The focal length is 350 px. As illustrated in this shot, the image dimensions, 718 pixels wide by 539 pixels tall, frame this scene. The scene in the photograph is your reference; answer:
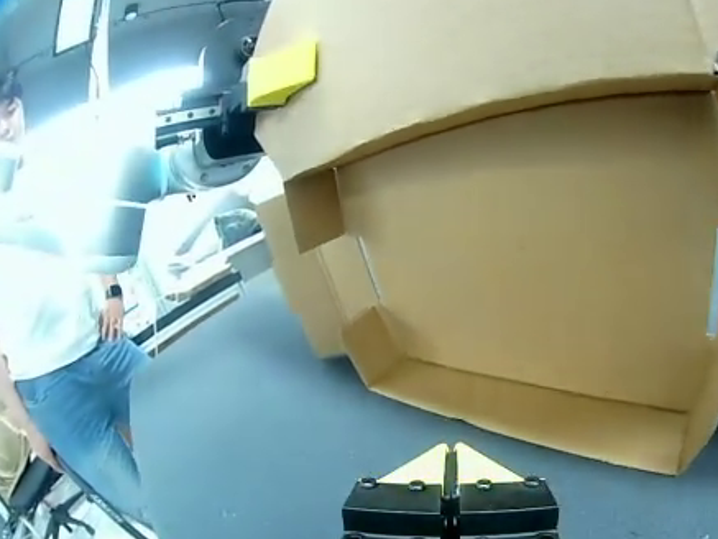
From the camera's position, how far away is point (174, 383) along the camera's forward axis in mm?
374

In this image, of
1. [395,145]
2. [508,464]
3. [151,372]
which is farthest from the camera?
[151,372]

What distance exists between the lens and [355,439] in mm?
180

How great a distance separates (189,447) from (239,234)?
9.277 ft

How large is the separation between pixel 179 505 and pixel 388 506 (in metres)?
0.191

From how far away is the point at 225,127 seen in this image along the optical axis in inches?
7.93

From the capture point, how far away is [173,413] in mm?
299

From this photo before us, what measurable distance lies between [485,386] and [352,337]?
0.294 feet

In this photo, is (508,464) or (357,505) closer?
(357,505)

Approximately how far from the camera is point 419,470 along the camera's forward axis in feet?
0.285

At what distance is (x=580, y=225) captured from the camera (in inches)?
4.37

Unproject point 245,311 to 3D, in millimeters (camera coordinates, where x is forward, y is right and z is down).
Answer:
(553, -191, 63)

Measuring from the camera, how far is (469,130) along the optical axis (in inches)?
5.29

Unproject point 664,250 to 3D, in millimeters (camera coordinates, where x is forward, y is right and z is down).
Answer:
(86, 105, -11)

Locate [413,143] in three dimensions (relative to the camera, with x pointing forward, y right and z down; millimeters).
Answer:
(161, 24, -62)

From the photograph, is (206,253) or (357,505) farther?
(206,253)

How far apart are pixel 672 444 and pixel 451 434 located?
0.360 ft

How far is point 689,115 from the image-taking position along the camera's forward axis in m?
0.063

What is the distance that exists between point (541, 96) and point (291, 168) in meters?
0.132

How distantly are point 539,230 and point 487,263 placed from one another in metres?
0.033

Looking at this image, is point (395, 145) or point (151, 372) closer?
point (395, 145)

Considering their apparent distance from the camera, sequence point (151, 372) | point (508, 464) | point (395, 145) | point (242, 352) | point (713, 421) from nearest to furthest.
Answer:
point (713, 421)
point (508, 464)
point (395, 145)
point (242, 352)
point (151, 372)

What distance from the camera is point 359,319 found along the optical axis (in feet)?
0.743
